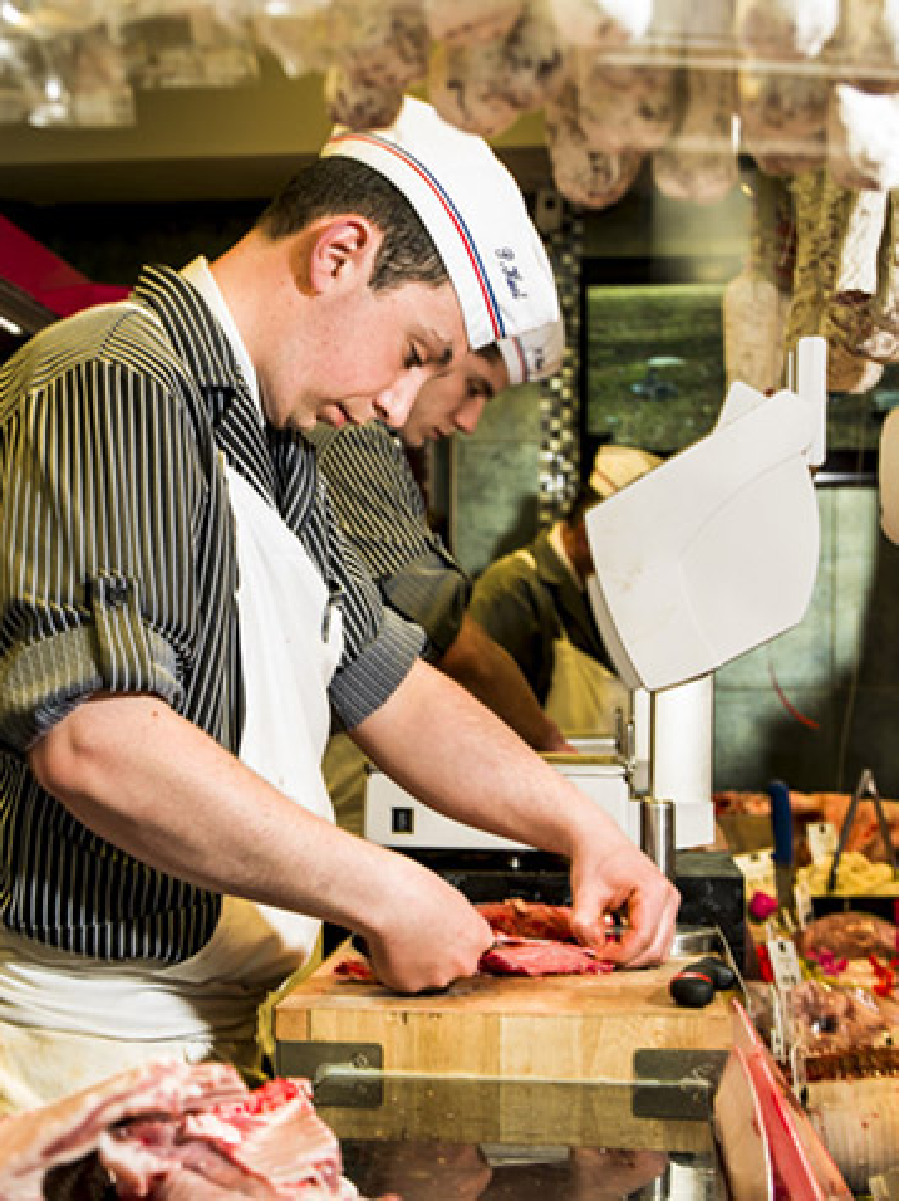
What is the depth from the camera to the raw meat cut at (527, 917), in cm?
235.2
